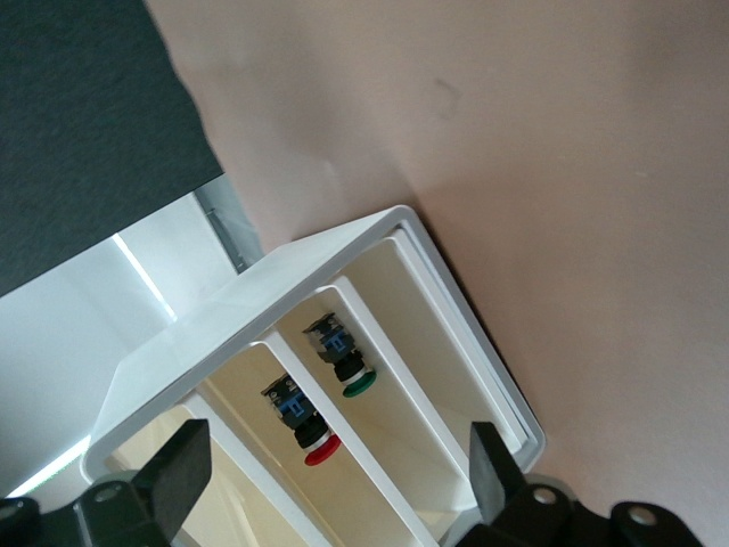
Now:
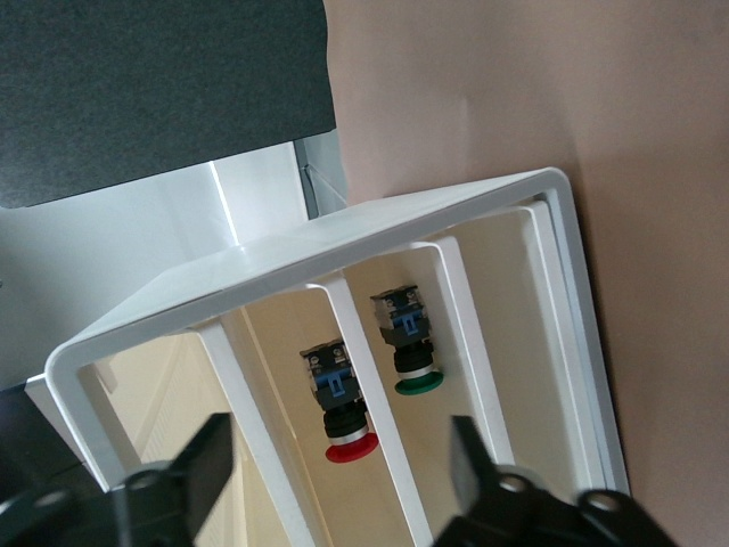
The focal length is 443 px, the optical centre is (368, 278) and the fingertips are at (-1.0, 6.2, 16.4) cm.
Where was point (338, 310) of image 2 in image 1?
[278, 355]
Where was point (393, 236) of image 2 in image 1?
[302, 290]
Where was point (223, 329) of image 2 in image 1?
[200, 396]
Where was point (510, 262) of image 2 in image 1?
[395, 275]
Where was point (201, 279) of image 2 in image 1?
[166, 363]
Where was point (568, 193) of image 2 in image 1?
[416, 219]
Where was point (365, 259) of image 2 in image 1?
[287, 312]
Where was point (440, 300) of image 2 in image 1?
[352, 319]
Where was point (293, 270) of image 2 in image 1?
[239, 337]
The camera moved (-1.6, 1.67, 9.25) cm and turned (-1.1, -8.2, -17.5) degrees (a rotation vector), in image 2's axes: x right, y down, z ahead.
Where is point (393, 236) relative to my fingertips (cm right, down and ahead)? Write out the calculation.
In image 1: (302, 290)
Lens distortion: small
With the camera's turn undone = (302, 290) rotated by (1.1, 8.2, 17.5) degrees = (366, 271)
Shift in y = 271 - 236 = 35 px
Pixels from centre = 271 - 278 = -7 px
Depth = (focal length * move down - pixels from centre * move ahead) / shift = (443 * 1.67 - (-7) * 9.25) / 35 = (739.81 - (-64.75)) / 35 = 804.56 / 35 = 23.0 cm
Right of the camera = (x - centre x) * depth / focal length = (393 - 368) * 23.0 / 443 = 1.3 cm
Down from the camera = (y - centre y) * depth / focal length = (236 - 278) * 23.0 / 443 = -2.2 cm
From the fingertips = (right, down, depth) - fingertips = (1.3, -2.2, 23.0) - (-1.0, 6.2, 16.4) = (2.3, -8.4, 6.6) cm
Between the fingers? no
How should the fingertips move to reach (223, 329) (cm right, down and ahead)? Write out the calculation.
In image 1: (200, 396)
Lens distortion: small
With the camera's turn undone = (200, 396) rotated by (1.1, 8.2, 17.5) degrees = (244, 338)
Shift in x = 244 - 223 = 21 px
Pixels from centre = 244 - 368 = -124 px
Depth = (focal length * move right - pixels from centre * move ahead) / shift = (443 * (-1.6) - (-124) * 9.25) / 21 = (-708.8 - (-1147)) / 21 = 438.2 / 21 = 20.9 cm
Right of the camera = (x - centre x) * depth / focal length = (223 - 368) * 20.9 / 443 = -6.8 cm
Down from the camera = (y - centre y) * depth / focal length = (329 - 278) * 20.9 / 443 = 2.4 cm
From the fingertips = (right, down, depth) - fingertips = (-6.8, 2.4, 20.9) - (-1.0, 6.2, 16.4) = (-5.8, -3.8, 4.5) cm
Between the fingers? no
